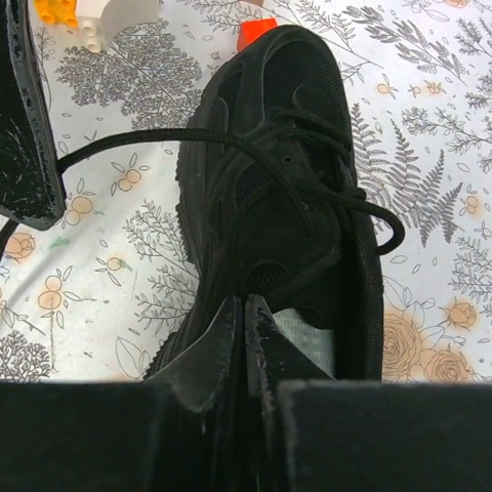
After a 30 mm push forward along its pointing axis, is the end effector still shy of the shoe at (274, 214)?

yes

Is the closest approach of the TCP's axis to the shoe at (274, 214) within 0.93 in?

yes

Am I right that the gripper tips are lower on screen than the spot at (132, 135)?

yes

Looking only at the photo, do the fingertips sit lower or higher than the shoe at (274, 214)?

lower

